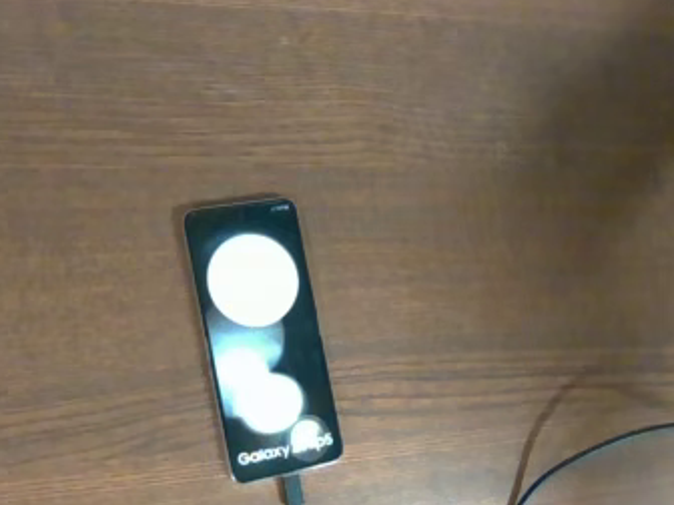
Determine whether the phone at <275, 399> is narrower than 100 millimetres.
Options: No | Yes
Yes
Longest visible extent of the phone at <275, 399>?
Options: 79 millimetres | 165 millimetres
165 millimetres
How far does the camera sit from the phone at <275, 399>?
Options: 1237 millimetres | 698 millimetres | 394 millimetres | 2194 millimetres
394 millimetres
